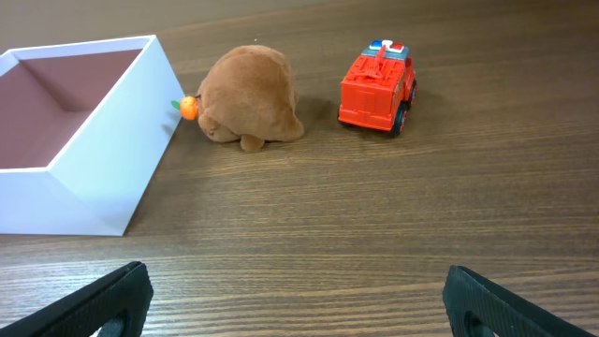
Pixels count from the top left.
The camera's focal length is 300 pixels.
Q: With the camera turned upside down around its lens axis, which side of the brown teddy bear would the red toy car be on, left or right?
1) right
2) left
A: 2)
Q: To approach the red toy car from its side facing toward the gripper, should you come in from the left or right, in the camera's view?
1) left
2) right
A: 1)
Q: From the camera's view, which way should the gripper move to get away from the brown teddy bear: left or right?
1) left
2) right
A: 2)
